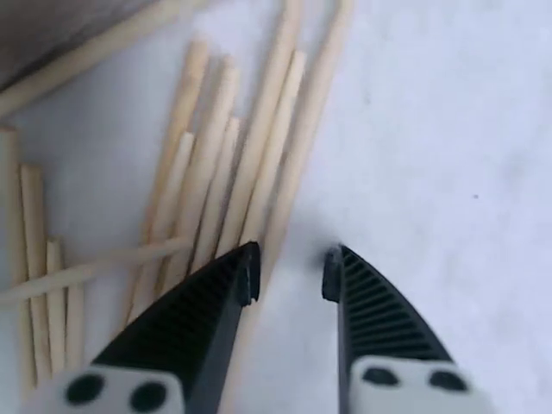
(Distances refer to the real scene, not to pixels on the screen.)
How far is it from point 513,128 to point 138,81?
11.1 cm

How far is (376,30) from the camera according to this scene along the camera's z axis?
0.357 ft

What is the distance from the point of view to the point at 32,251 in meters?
0.144

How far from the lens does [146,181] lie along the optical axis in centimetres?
13.0

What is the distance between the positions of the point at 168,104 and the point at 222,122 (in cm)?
1.8

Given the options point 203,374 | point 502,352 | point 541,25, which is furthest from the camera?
point 502,352

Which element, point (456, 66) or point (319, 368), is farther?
point (319, 368)

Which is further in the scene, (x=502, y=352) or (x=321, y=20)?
(x=502, y=352)

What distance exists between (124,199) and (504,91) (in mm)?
121

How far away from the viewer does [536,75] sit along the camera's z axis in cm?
10.9

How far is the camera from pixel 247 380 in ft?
0.519

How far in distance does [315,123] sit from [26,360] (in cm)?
15.6

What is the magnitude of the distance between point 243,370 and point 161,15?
12.7 centimetres

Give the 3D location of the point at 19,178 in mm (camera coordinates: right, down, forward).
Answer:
(-86, -8, 134)

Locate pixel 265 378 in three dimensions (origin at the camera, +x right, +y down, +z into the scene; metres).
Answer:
(-0.002, 0.071, 0.157)

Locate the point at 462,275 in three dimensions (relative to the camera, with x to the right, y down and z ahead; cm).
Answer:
(6.3, 2.5, 13.0)

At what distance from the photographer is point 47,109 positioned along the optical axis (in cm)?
12.5

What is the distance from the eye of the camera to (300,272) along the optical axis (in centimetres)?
13.7

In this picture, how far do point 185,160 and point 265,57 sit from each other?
3.9 centimetres

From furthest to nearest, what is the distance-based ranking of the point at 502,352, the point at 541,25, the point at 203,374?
the point at 502,352
the point at 541,25
the point at 203,374

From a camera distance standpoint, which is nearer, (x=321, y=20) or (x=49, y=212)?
(x=321, y=20)

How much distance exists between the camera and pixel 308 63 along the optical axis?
0.364ft

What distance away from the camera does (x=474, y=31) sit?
10.7cm
